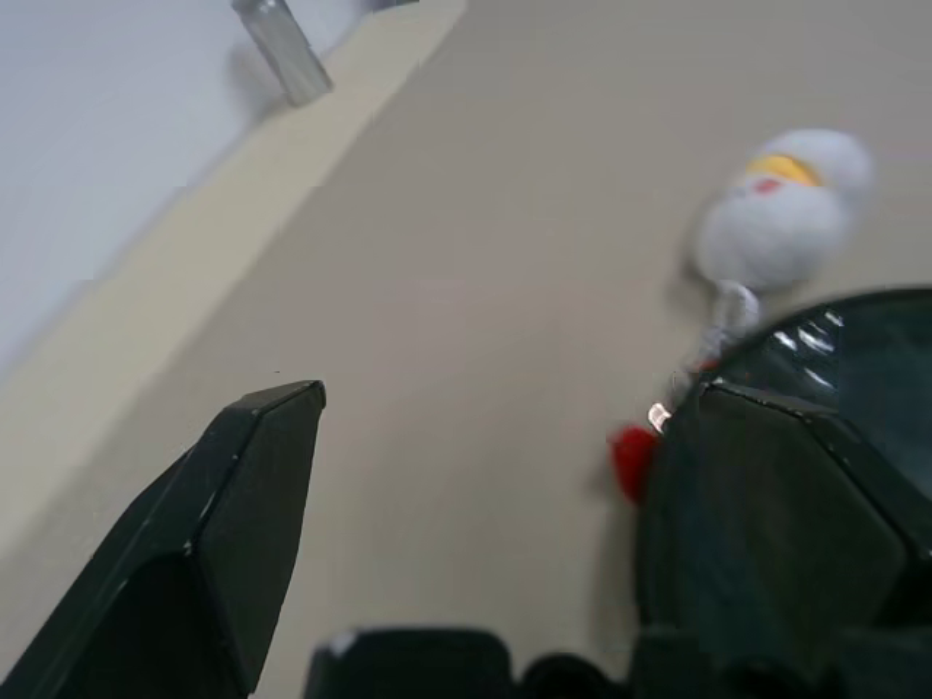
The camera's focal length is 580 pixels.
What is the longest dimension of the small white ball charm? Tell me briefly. Approximately 8 cm.
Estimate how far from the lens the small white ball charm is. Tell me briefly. 22 cm, roughly.
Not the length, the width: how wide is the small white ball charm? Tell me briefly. 5 cm
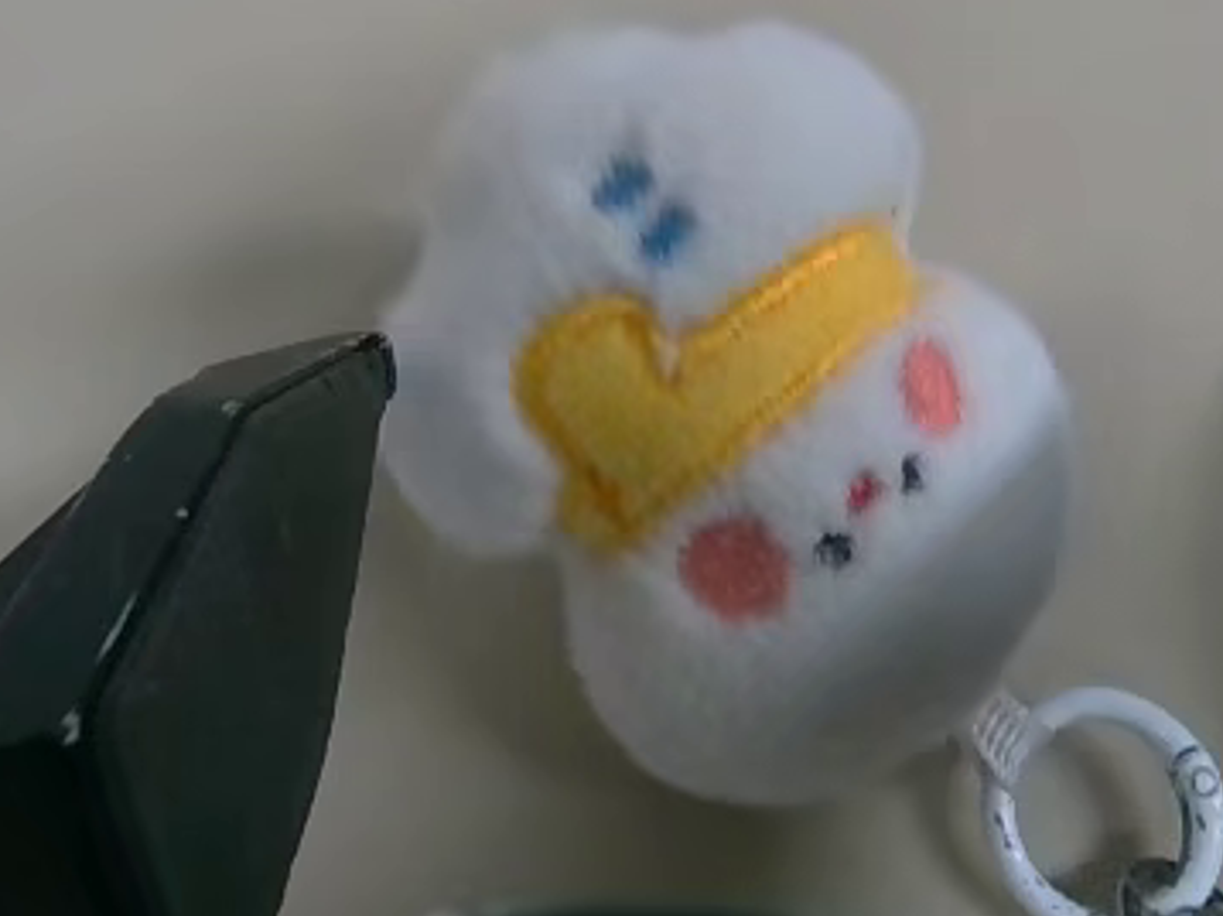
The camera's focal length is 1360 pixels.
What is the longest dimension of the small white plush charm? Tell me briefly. Approximately 7 cm.
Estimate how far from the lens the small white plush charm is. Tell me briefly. 11 cm, roughly.
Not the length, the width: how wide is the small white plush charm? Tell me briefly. 5 cm
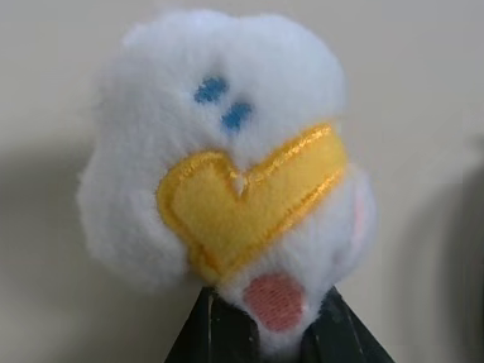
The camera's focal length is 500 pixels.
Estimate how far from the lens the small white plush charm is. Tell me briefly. 7 cm, roughly.
